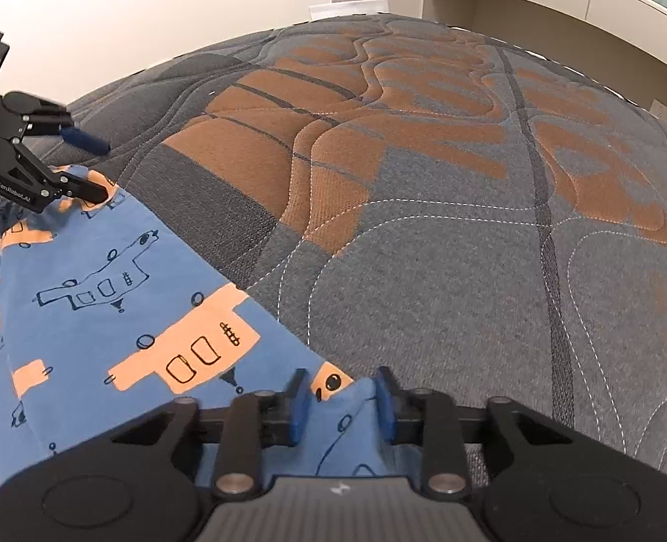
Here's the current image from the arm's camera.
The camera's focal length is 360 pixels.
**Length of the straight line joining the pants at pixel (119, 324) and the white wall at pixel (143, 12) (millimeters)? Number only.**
1423

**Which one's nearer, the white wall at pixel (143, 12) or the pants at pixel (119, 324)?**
pants

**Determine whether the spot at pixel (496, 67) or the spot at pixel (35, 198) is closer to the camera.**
spot at pixel (35, 198)

